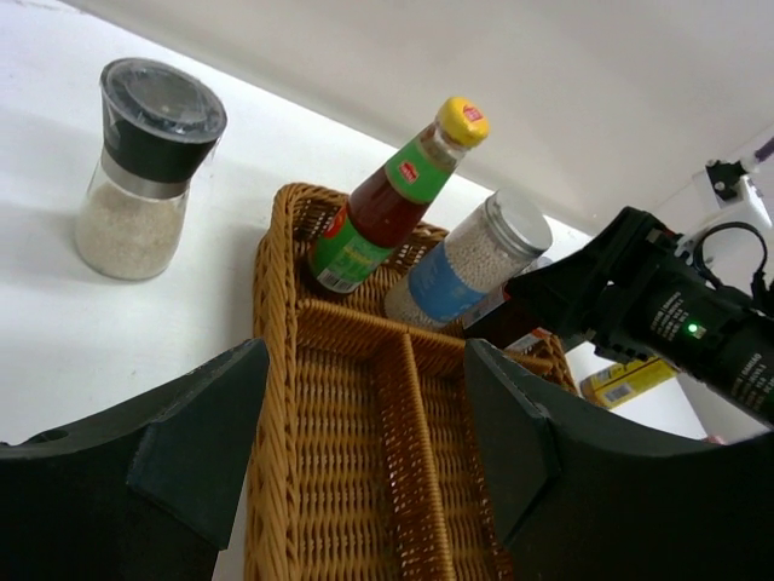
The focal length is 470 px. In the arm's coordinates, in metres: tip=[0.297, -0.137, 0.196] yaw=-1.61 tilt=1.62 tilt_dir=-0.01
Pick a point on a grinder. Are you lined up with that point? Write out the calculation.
Grinder: pixel (145, 164)
Spot straight below the gripper: (194, 511)
Offset right in the image ≈ -0.092 m
Offset up in the image ≈ 0.131 m
Image right, in the arm's axes = (cos(yaw), sin(yaw)) = (cos(-1.61), sin(-1.61)) = (-0.039, -0.999)
Image up, in the arm's axes = (-sin(yaw), cos(yaw)) = (0.999, -0.039)
Move = offset right * image right + offset up * image up = -0.092 * (-0.039, -0.999) + 0.131 * (0.999, -0.039) = (0.134, 0.087) m
Target = tip + move = (0.297, -0.137) + (0.134, 0.087) = (0.431, -0.050) m
Length of the move = sqrt(0.134^2 + 0.087^2) = 0.160 m
Lined up (within 0.02 m)? 0.160 >= 0.02, so no
